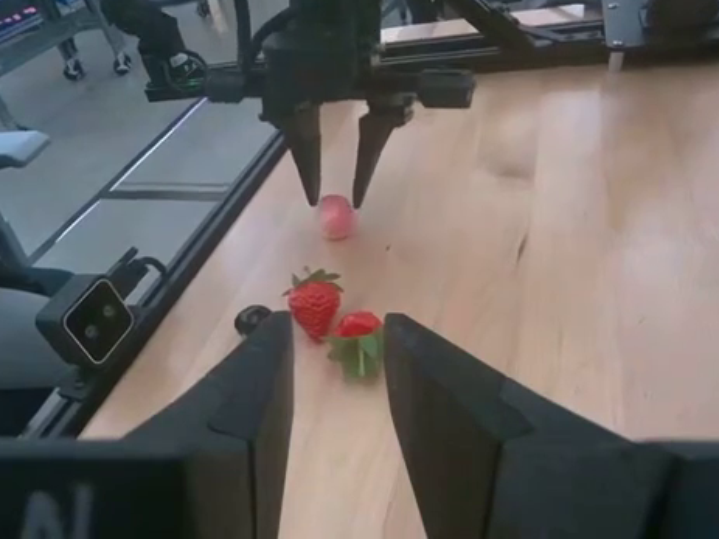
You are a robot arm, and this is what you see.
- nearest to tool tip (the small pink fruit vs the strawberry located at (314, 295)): strawberry
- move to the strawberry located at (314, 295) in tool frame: right 0.001 m, down 0.072 m, forward 0.180 m
